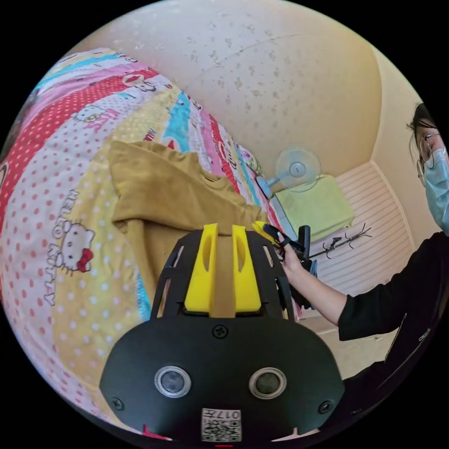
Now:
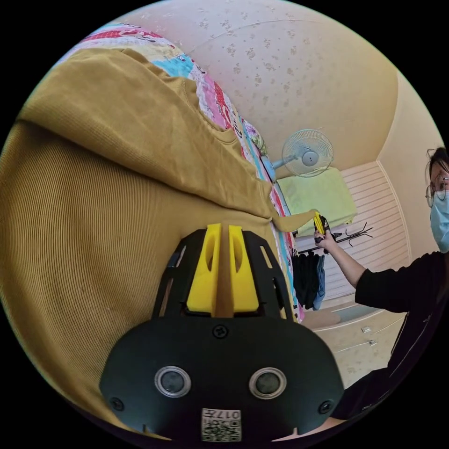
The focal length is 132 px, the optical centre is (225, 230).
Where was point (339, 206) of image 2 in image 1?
[336, 212]
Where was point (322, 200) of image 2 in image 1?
[319, 208]
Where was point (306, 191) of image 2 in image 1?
[303, 201]
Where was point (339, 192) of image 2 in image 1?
[335, 198]
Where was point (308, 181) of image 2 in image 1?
[305, 191]
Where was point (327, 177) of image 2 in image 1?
[322, 185]
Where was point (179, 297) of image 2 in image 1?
on the gripper
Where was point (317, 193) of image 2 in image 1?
[314, 202]
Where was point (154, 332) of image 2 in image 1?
on the gripper
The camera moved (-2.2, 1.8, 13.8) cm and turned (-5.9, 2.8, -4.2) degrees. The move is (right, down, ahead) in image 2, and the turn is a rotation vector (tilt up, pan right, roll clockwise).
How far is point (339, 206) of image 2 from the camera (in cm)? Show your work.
In image 1: (336, 212)
Lens distortion: too large to triangulate
Estimated depth ≈ 140.3 cm
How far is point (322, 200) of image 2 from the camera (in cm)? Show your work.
In image 1: (319, 208)
Lens distortion: too large to triangulate
Estimated depth ≈ 149.5 cm
